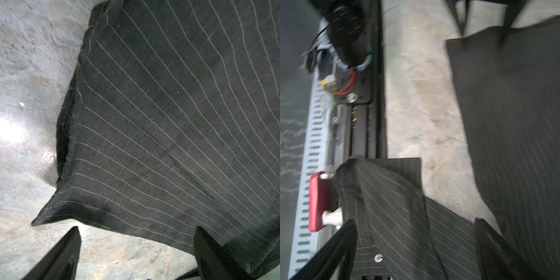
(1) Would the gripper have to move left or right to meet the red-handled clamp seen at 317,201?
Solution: Left.
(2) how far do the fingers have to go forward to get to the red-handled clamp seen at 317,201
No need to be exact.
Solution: 97 mm.
